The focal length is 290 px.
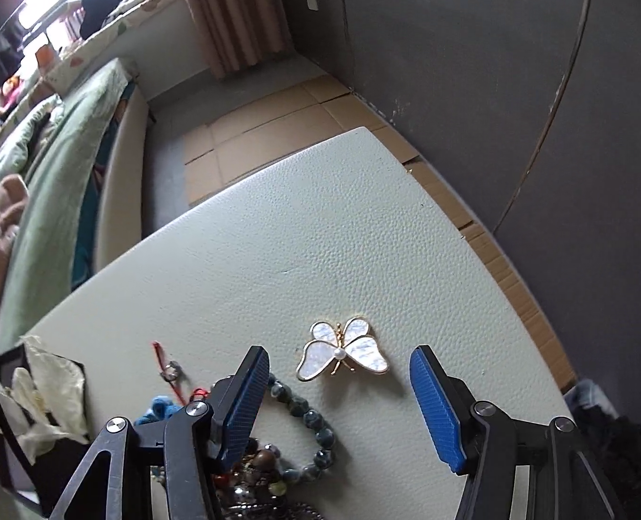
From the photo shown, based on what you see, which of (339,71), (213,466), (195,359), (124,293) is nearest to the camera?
(213,466)

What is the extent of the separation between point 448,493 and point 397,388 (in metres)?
0.06

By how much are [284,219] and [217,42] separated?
1379mm

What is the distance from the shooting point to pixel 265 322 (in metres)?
0.14

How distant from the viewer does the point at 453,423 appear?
6.6cm

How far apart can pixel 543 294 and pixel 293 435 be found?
614mm

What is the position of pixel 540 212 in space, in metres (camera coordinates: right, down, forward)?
(0.402, -0.096, 0.419)

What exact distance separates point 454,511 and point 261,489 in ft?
0.29

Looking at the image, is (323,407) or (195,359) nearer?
(323,407)

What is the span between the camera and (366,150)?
0.18 metres

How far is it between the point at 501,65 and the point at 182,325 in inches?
22.03

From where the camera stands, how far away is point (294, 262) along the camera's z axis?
0.16m

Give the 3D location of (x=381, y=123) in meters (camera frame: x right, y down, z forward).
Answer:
(0.189, -0.442, 0.851)

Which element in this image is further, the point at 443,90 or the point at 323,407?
the point at 443,90

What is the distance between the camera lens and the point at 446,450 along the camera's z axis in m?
0.07

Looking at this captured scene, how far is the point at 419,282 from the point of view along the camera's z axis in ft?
0.45

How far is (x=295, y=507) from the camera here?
0.10 metres

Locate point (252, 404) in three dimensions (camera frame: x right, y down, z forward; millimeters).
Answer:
(-24, 48, 88)

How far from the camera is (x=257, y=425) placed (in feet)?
0.40

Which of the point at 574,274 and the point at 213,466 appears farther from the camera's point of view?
the point at 574,274

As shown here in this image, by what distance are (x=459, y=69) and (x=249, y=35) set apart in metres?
1.11

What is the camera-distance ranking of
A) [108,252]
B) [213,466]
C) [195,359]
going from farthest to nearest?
[108,252], [195,359], [213,466]

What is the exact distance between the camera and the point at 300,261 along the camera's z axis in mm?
155
